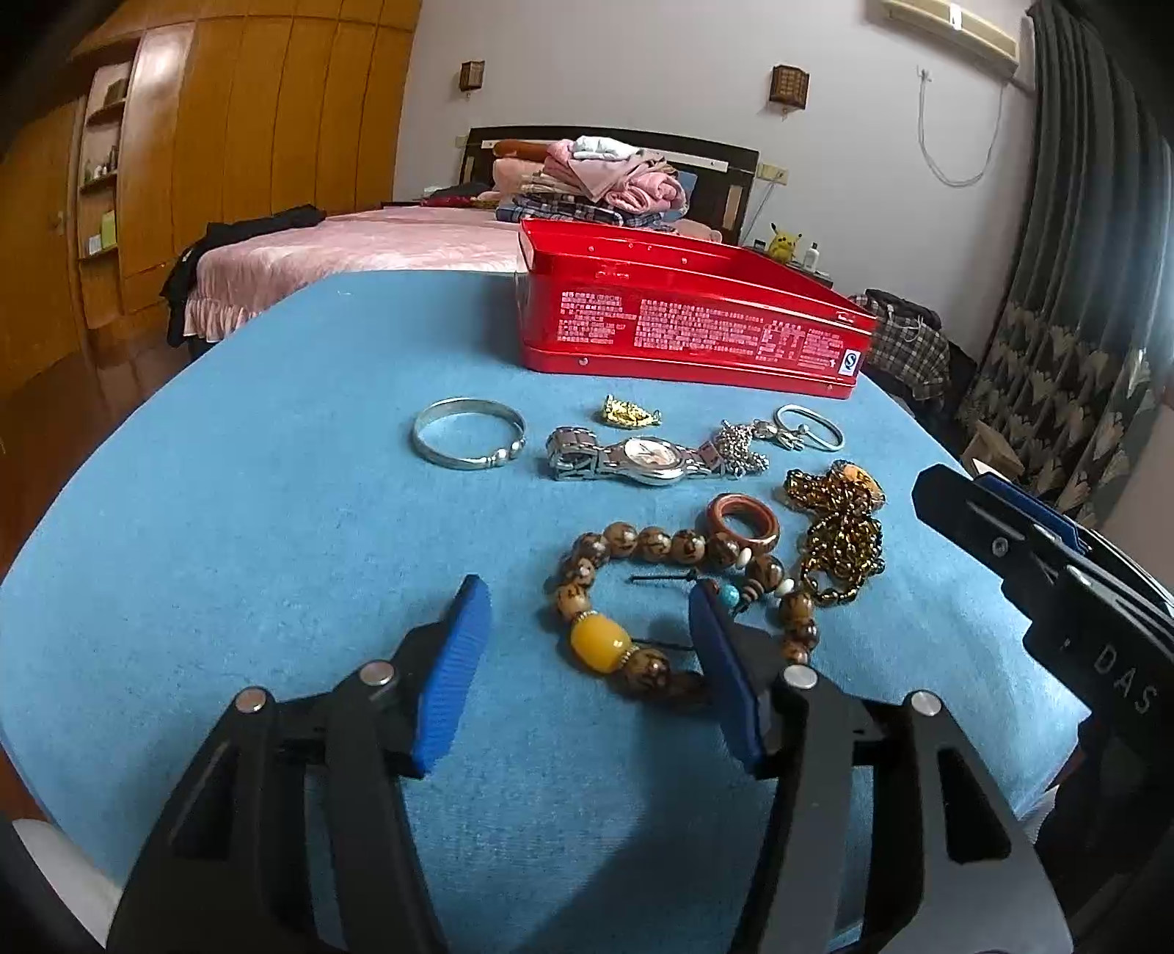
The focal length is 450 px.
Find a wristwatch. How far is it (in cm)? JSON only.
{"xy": [577, 455], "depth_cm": 17.3}
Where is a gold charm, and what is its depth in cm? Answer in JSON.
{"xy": [625, 415], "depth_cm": 21.5}
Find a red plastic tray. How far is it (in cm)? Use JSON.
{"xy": [625, 303], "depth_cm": 23.1}
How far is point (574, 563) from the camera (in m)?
0.132
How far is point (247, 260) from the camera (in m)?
0.847
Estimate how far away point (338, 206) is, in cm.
257.9
